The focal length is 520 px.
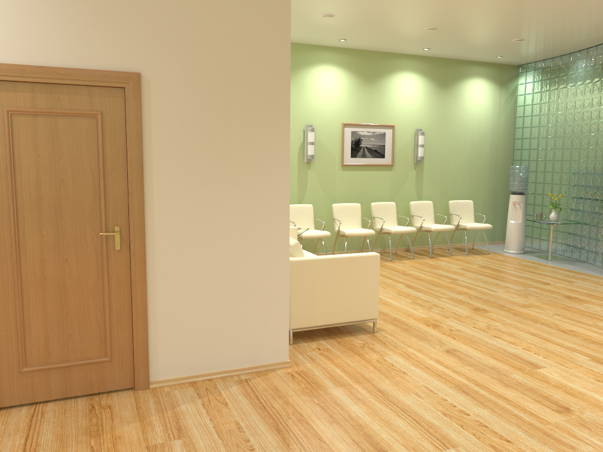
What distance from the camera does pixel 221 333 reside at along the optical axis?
3769 millimetres

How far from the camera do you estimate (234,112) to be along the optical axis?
3.61m

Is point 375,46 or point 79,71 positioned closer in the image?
point 79,71

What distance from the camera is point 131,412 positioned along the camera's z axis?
3262mm

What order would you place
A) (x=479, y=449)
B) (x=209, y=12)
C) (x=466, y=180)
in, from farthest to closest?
(x=466, y=180)
(x=209, y=12)
(x=479, y=449)

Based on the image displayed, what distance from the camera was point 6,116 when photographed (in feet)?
10.1

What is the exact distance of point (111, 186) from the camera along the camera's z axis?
11.1 feet

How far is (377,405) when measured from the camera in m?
3.38

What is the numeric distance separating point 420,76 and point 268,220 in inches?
241

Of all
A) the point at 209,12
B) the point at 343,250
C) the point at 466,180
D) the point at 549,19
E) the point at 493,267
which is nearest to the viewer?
the point at 209,12

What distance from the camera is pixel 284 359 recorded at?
3990 millimetres

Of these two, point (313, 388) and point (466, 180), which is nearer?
point (313, 388)

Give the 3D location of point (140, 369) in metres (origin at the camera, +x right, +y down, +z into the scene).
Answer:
(-1.10, 0.98, 3.56)

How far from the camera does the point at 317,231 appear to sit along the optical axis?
800 cm

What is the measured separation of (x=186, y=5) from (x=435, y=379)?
3.11 metres

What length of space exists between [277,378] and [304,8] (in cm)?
438

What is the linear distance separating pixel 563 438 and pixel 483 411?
47cm

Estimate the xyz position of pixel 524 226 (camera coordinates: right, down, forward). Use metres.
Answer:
(3.86, 0.02, 9.01)

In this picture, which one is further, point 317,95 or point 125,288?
point 317,95

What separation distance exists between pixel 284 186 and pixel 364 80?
5261 mm

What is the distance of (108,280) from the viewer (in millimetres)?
3432

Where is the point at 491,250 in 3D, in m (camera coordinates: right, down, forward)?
(3.39, 0.44, 9.32)

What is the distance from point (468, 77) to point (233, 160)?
22.9 feet
